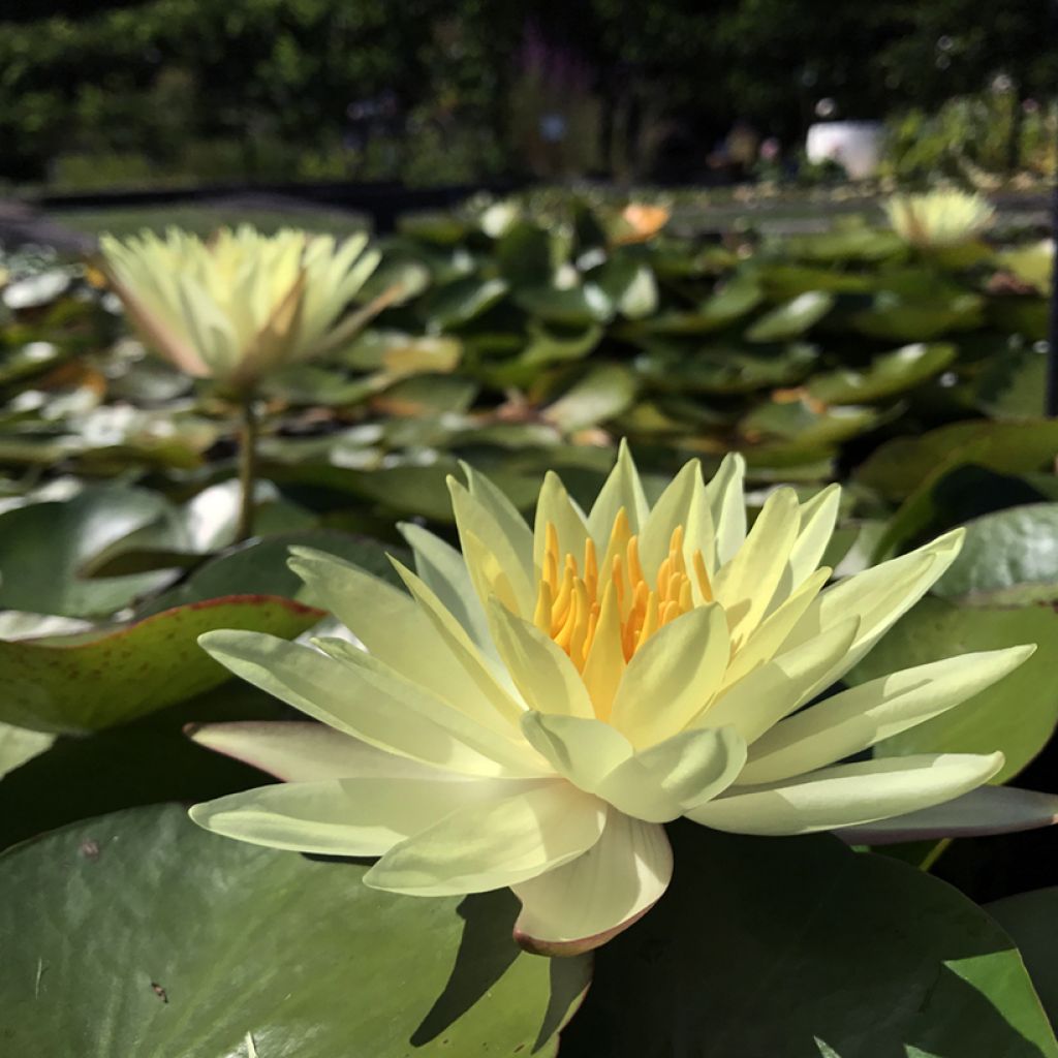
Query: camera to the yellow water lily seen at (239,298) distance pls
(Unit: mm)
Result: 522 mm
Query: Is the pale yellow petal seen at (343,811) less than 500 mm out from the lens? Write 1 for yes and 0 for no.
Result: 1
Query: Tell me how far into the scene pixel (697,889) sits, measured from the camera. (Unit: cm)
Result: 32.6 cm
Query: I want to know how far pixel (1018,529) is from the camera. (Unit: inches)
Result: 16.1 in
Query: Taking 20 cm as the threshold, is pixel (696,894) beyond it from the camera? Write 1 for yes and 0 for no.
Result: 1
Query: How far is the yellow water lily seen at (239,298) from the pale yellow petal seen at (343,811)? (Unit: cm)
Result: 25.3 cm
